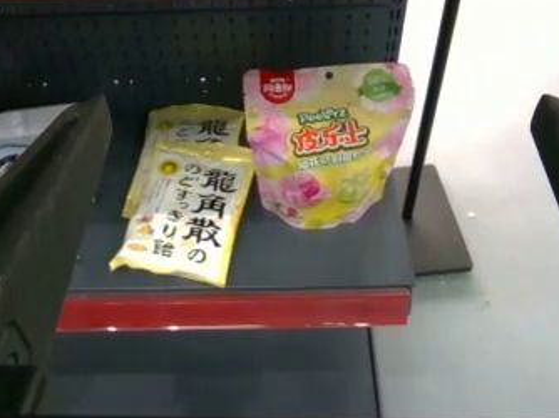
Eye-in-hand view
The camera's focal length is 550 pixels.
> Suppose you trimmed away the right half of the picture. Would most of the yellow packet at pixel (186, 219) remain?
yes
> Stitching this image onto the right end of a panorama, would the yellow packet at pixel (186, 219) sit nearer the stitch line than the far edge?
yes
